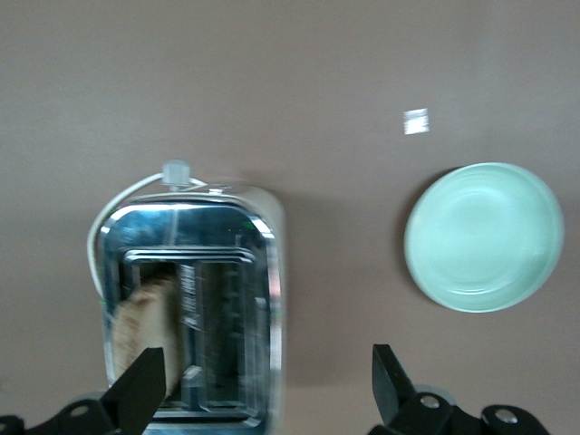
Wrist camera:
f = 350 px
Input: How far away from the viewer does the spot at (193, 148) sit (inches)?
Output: 18.1 inches, roughly.
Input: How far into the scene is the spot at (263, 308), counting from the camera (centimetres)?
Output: Somewhere near 30.5 centimetres.
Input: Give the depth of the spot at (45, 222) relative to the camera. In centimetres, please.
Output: Depth: 47.5 centimetres.
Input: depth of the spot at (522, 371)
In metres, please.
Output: The depth is 0.507 metres.
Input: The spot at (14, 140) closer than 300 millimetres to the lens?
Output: No.
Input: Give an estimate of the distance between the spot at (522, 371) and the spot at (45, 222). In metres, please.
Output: Straight line: 0.706 metres.
